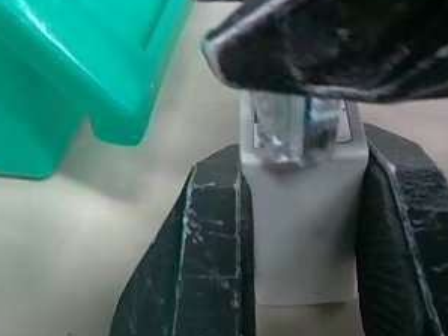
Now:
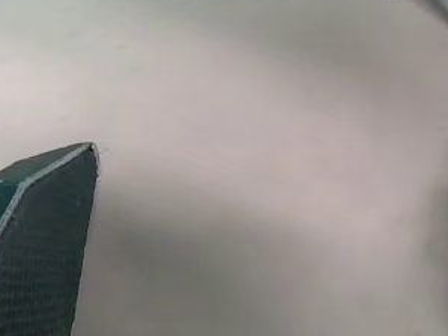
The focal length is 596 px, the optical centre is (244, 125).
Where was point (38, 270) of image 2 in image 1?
on the gripper
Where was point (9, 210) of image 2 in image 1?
on the gripper
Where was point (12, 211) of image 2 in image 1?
on the gripper
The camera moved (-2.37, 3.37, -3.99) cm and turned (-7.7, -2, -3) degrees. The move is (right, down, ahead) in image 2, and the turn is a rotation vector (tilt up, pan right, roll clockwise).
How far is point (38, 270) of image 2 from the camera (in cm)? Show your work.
Match in image 1: it moves with the camera, so can't triangulate
Depth ≈ 7.2 cm
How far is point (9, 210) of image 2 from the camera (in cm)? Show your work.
Match in image 1: it moves with the camera, so can't triangulate
Depth ≈ 6.9 cm
